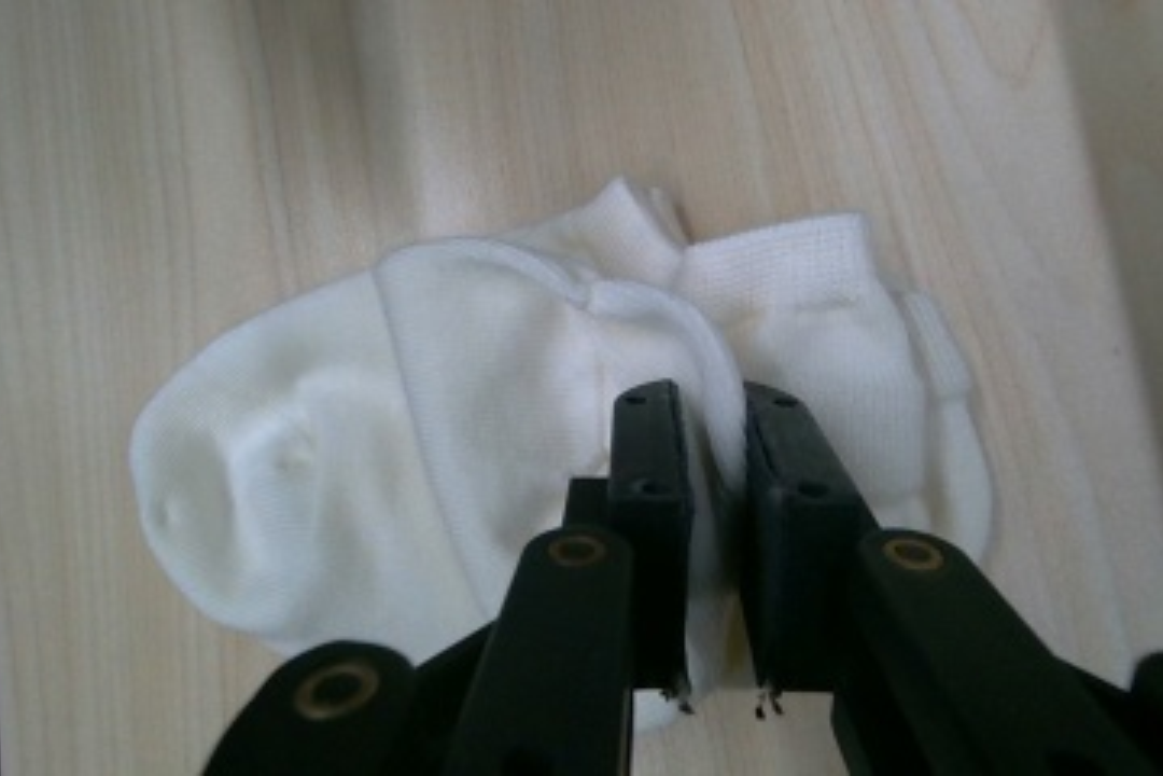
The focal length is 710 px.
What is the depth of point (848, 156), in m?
0.14
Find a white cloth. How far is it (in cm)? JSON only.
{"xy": [363, 444], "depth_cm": 12.7}
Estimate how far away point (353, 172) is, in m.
0.15
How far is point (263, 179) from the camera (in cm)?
15.8
